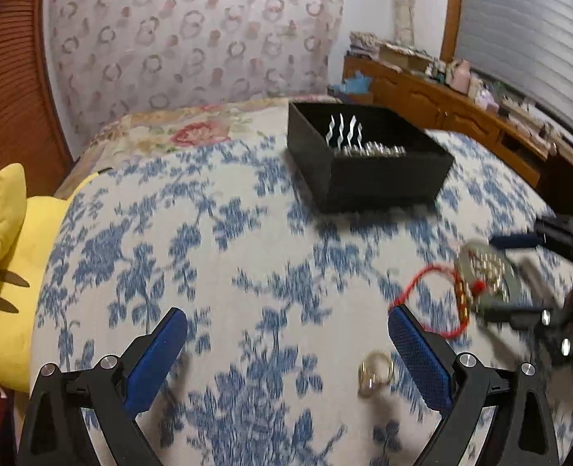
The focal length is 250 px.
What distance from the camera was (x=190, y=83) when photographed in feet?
5.16

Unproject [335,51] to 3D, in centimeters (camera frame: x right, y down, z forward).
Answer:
(43.1, -160.6, 176.6)

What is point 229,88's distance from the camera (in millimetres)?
1729

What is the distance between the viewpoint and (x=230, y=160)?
0.26 metres

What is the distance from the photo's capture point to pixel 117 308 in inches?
5.25

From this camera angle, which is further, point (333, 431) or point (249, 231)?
point (249, 231)

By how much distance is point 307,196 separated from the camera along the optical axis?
21.9 cm

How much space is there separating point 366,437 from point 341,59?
8.047ft

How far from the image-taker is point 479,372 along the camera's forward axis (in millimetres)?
53

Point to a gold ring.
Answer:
(375,373)

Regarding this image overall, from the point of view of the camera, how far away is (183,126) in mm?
1008

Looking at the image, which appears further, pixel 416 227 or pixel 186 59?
pixel 186 59

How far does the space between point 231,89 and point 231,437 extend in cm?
210.6

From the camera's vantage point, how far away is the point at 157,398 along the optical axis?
3.91 inches

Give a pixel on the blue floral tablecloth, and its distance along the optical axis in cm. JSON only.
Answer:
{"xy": [215, 254], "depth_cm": 17.0}

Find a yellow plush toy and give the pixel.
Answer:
(7, 270)

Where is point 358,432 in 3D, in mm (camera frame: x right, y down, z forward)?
(36, 100, 93)

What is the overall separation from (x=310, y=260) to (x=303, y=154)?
10.6cm

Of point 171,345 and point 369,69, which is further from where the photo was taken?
point 369,69

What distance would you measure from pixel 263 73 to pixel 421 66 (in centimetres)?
122.4
